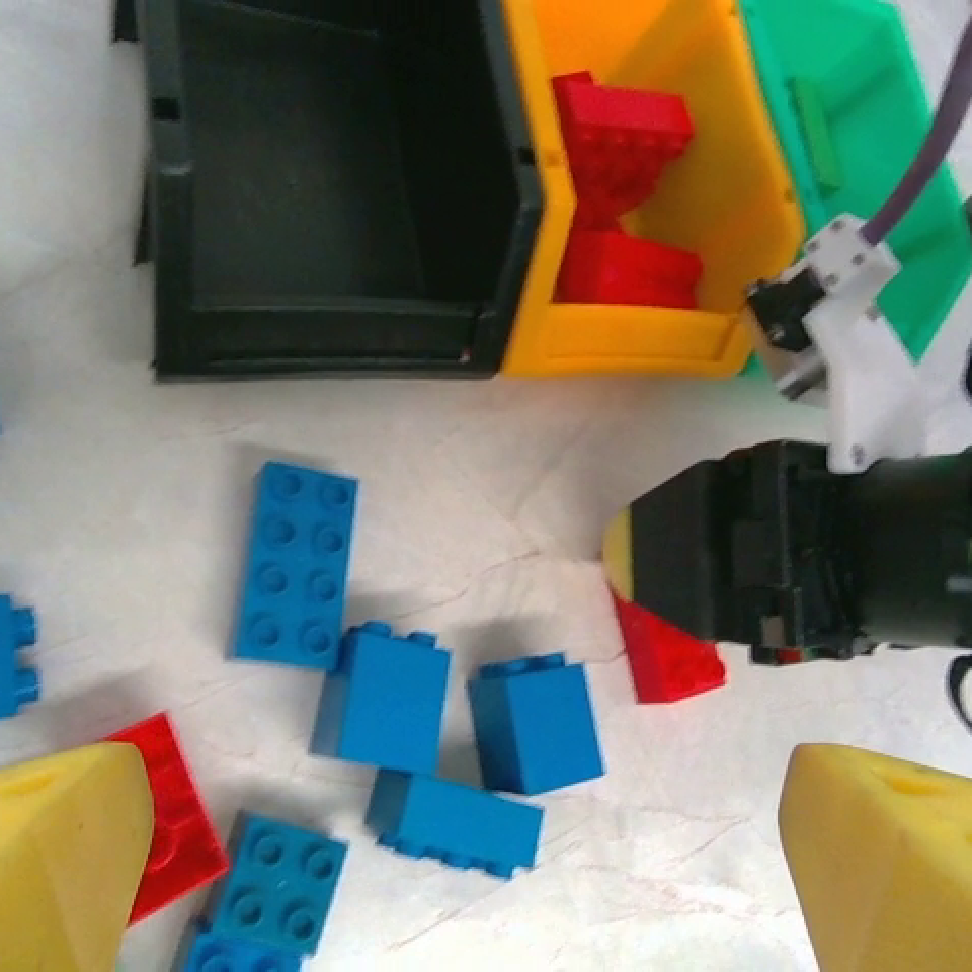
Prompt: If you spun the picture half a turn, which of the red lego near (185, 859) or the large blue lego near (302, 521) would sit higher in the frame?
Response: the red lego

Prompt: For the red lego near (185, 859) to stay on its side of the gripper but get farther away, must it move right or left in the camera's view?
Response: left

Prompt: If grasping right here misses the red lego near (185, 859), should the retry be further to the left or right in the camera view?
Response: left

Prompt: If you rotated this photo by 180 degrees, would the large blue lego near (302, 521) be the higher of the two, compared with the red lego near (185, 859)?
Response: no

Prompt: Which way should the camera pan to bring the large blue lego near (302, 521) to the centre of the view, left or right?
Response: left

